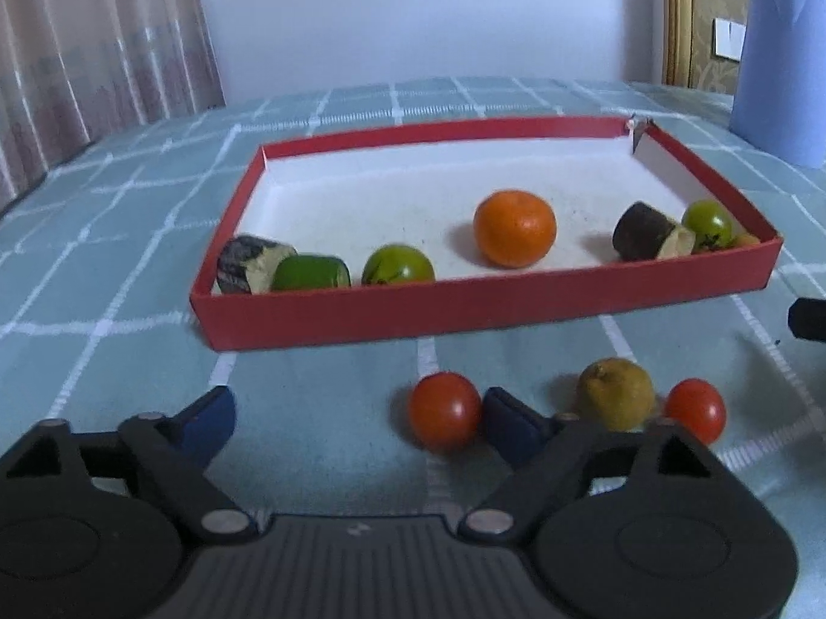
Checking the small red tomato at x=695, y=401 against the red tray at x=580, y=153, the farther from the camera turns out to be the red tray.
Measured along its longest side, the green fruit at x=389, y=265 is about 3 cm.
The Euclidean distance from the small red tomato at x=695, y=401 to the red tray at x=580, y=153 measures 26 cm.
